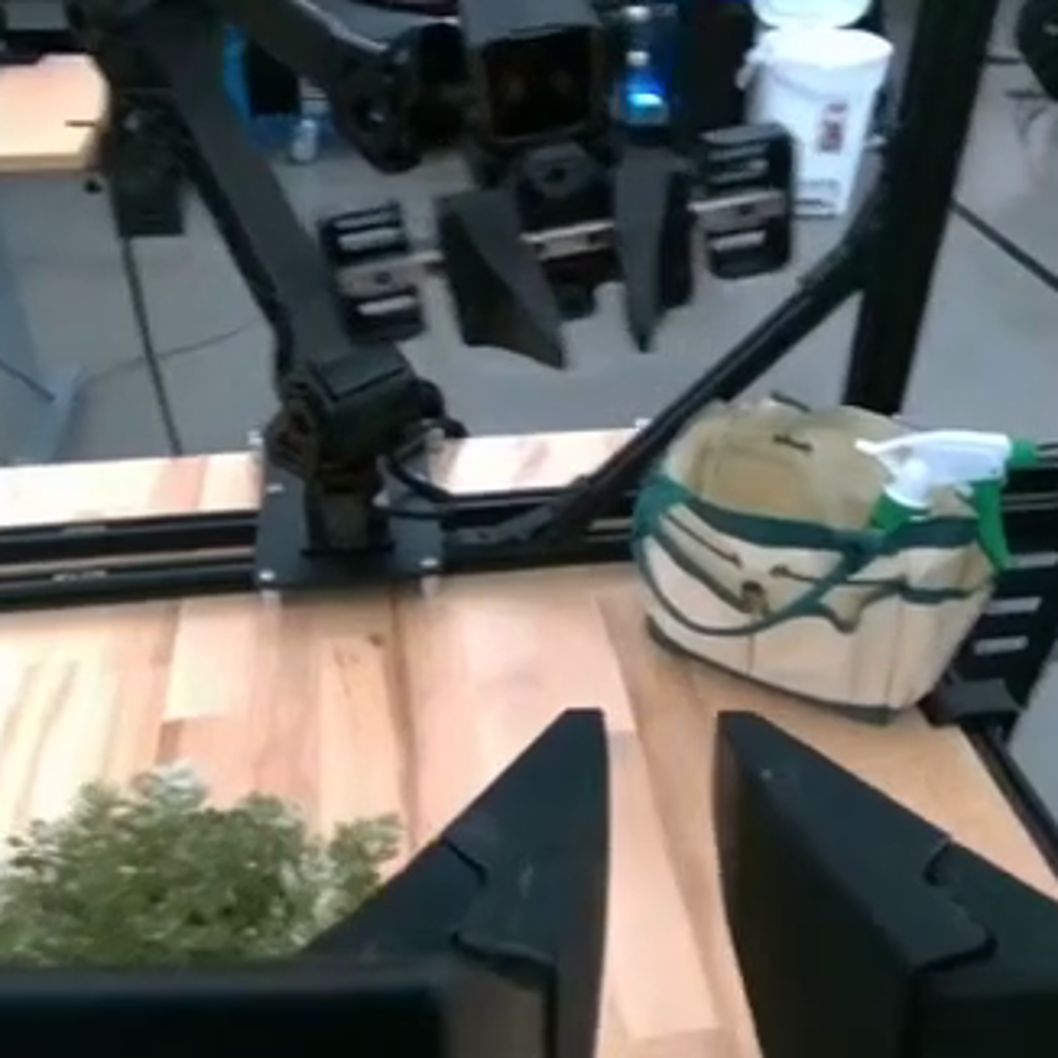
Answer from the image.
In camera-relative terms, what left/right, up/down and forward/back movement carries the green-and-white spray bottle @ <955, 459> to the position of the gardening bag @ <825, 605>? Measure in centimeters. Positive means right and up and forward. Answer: (-7, -8, -1)
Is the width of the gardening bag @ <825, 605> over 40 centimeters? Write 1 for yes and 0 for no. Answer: 0
